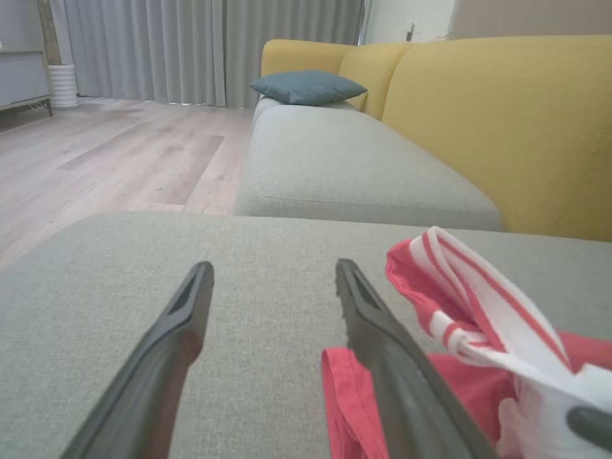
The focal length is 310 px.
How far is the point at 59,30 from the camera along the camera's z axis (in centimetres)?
284.9

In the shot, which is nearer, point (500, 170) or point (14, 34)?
point (500, 170)

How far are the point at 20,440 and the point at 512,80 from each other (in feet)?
3.295

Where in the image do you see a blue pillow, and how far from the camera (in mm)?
(308,86), 1611 mm

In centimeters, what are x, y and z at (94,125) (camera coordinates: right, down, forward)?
(-162.1, -80.5, 223.6)

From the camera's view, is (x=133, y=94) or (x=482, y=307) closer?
(x=482, y=307)

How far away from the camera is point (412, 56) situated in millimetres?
1336

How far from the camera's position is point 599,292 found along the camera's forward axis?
1.159 feet

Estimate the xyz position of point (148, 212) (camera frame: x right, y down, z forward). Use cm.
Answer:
(-23.6, -2.6, 44.7)

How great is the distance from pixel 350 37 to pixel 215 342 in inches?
149.61

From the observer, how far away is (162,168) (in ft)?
5.211

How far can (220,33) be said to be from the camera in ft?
10.457

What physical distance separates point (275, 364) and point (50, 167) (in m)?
1.807

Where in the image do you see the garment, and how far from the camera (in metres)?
(477, 313), 0.132 metres

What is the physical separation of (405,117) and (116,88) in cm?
342.2

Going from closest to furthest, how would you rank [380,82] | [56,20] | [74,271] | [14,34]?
[74,271] → [380,82] → [14,34] → [56,20]

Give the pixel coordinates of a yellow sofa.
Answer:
[535,120]

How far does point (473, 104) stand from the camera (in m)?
0.890

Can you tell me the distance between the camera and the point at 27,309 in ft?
0.791

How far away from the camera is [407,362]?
0.071 metres
